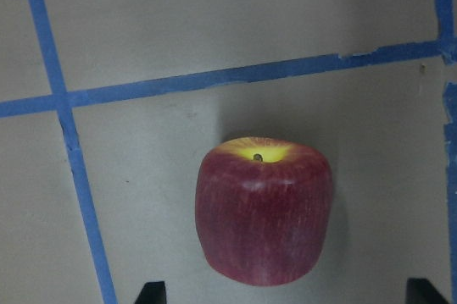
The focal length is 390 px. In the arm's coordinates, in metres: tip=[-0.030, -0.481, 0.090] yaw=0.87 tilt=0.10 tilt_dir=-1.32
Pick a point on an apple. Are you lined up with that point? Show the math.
Apple: pixel (263, 203)
Spot straight below the gripper: (283, 254)
Error right in the image ≈ -0.010 m
Error up in the image ≈ 0.027 m
Image right, in the arm's axes = (cos(yaw), sin(yaw)) = (cos(0.87), sin(0.87)) = (0.645, 0.764)
Image up, in the arm's axes = (-sin(yaw), cos(yaw)) = (-0.764, 0.645)
Move = error right × image right + error up × image up = -0.010 × (0.645, 0.764) + 0.027 × (-0.764, 0.645) = (-0.027, 0.010) m
Target = tip + move = (-0.030, -0.481) + (-0.027, 0.010) = (-0.057, -0.471) m
Length of the move = √((-0.027)² + 0.010²) = 0.029 m
Lined up (within 0.02 m)? 0.029 ≥ 0.02, so no
